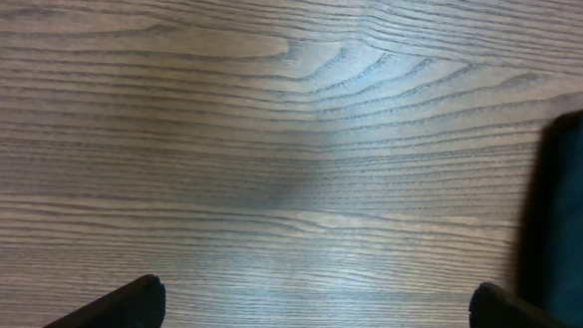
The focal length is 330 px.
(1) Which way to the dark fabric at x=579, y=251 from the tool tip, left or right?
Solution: right
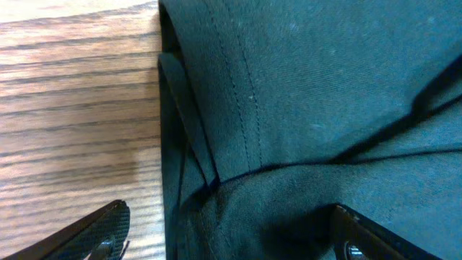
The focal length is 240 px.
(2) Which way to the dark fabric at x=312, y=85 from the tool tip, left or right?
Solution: right
